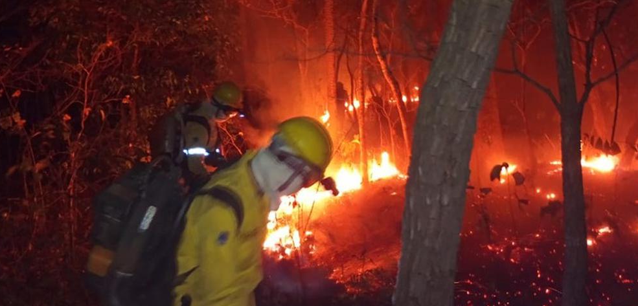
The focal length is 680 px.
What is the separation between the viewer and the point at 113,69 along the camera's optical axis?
851 centimetres

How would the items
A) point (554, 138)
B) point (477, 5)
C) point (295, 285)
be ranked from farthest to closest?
point (554, 138) → point (295, 285) → point (477, 5)

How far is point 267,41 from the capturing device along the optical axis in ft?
52.3

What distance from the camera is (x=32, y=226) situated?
7240 millimetres

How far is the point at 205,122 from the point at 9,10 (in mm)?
5603

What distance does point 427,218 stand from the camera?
3243 mm

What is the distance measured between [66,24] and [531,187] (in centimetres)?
811

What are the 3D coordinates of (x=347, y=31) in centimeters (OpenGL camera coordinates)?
(55, 234, -1319)

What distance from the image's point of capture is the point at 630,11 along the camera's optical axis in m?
16.8

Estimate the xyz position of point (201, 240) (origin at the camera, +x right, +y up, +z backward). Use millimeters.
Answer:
(-443, -330, -2571)

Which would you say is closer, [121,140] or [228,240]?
[228,240]

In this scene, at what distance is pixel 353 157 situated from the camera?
13255 millimetres

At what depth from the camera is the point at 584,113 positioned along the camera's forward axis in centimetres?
2150

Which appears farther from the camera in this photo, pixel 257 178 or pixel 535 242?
pixel 535 242

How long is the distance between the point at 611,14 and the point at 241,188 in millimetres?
4373

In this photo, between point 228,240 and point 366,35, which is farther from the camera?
point 366,35

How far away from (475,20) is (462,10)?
8cm

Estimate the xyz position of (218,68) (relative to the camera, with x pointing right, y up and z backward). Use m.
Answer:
(-1.39, 1.18, -9.45)

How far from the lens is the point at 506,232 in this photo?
959cm

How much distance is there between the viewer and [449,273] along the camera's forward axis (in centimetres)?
334

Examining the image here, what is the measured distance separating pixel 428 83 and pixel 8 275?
16.8ft

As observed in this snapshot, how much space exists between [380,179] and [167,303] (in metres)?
10.3

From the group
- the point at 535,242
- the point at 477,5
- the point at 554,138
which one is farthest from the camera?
the point at 554,138
